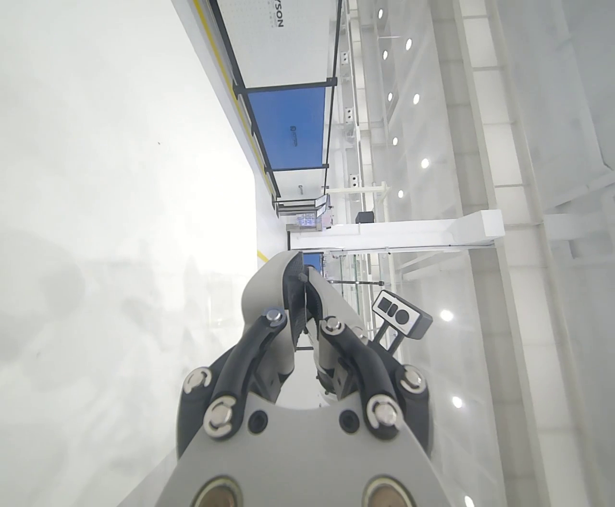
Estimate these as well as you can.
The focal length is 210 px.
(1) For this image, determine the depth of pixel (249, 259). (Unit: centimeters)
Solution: 59.7 cm.
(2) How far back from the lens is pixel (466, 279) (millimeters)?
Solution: 3321 mm.
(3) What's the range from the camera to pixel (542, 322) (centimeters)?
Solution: 265.4 cm.
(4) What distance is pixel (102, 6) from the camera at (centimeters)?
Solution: 17.4 cm.
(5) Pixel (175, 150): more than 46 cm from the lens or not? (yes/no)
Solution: No.
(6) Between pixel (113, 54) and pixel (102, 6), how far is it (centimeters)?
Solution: 3.0 cm.
